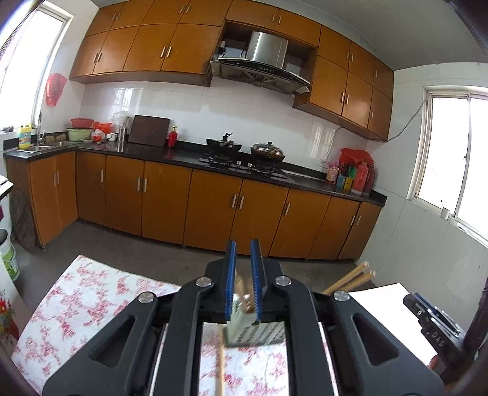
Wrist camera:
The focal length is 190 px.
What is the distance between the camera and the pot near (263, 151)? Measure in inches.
59.0 in
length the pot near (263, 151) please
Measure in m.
0.278 m
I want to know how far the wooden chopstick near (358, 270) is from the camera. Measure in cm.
21.2 cm
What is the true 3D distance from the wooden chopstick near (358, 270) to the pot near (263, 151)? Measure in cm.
137.1 cm
